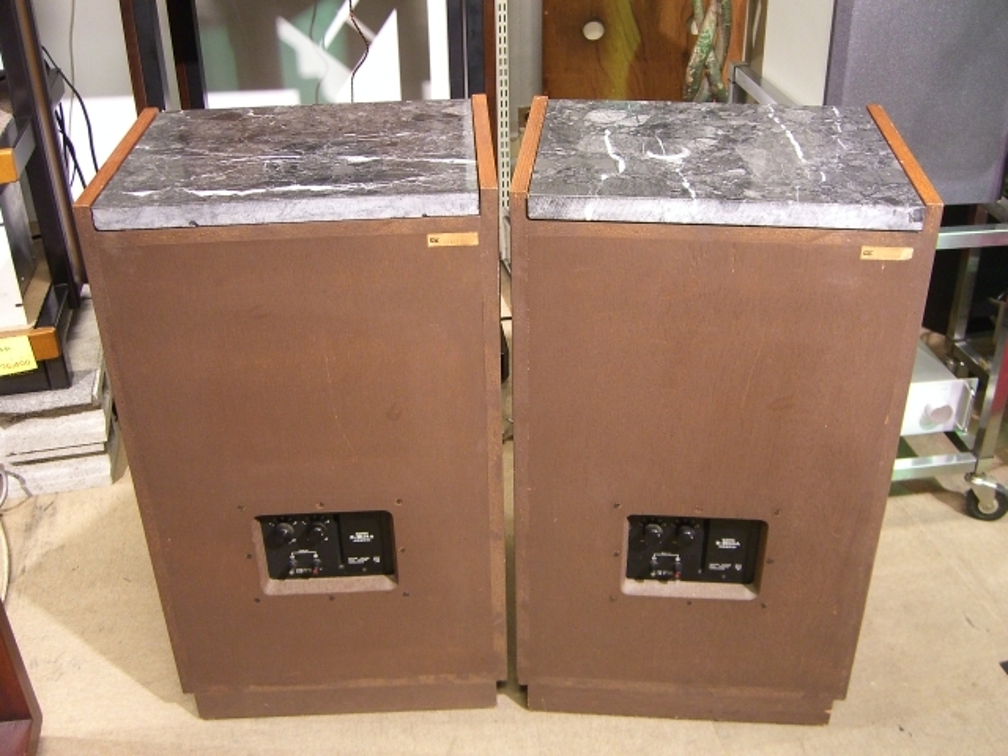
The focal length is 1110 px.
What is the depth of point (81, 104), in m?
2.380
